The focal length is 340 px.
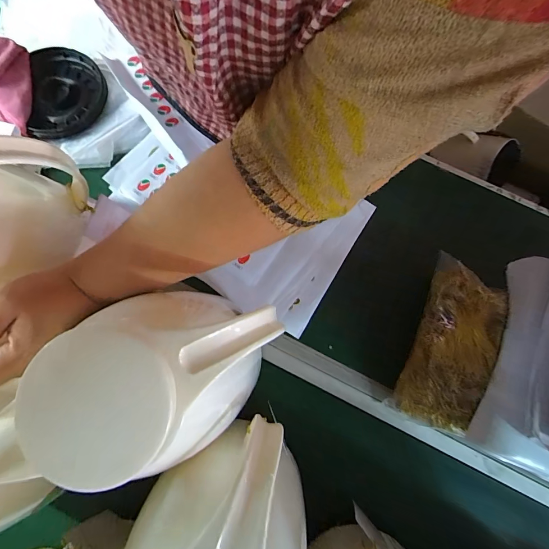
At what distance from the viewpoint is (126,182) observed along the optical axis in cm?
48.1

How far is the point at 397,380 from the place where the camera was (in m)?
0.423

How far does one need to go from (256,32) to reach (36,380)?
0.242 m

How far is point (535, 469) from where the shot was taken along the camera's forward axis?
0.377 meters

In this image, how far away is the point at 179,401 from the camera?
0.671ft

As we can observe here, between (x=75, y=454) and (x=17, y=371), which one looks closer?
(x=75, y=454)

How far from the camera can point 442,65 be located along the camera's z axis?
156mm

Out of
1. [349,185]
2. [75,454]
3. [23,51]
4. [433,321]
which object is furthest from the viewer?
[23,51]

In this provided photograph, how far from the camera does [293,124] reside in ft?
0.717

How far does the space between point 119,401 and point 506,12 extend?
0.848ft

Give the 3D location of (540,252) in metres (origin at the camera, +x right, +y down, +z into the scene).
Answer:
(0.318, -0.027, 0.408)

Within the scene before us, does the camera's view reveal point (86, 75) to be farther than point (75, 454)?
Yes

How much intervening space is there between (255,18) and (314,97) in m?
0.056

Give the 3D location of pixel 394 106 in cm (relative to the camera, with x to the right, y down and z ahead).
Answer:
(6.2, -8.7, 17.6)

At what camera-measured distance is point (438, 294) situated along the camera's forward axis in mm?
423

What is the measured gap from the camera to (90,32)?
532 millimetres

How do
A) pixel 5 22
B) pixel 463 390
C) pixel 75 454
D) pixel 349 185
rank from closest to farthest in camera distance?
pixel 75 454 < pixel 349 185 < pixel 463 390 < pixel 5 22

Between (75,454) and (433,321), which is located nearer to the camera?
(75,454)

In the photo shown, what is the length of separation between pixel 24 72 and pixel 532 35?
1.986 ft

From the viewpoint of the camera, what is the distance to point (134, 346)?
205 millimetres

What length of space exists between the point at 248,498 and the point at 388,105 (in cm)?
24.8

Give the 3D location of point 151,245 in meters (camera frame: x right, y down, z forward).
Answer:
(-0.095, -0.022, 0.264)

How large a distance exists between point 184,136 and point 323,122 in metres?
0.350
